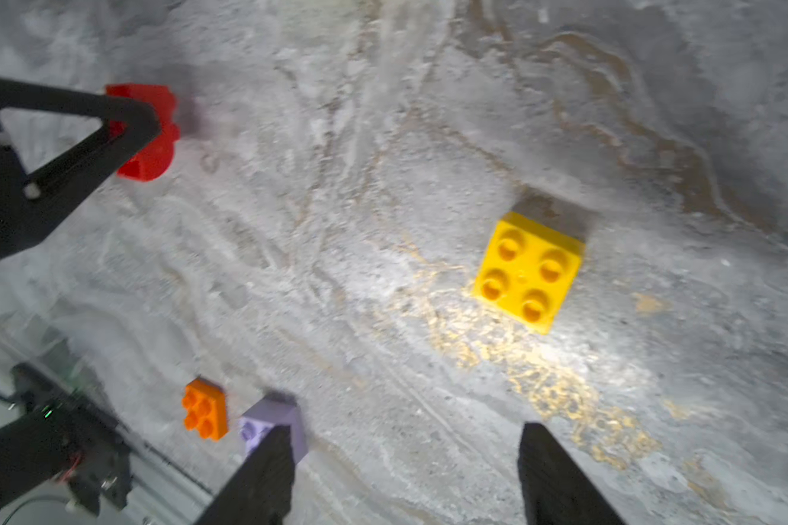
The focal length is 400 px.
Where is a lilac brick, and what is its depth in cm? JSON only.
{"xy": [271, 413], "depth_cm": 24.2}
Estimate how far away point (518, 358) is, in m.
0.176
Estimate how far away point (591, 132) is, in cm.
14.6
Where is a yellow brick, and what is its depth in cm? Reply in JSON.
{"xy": [531, 263], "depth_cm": 14.5}
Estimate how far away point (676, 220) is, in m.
0.140
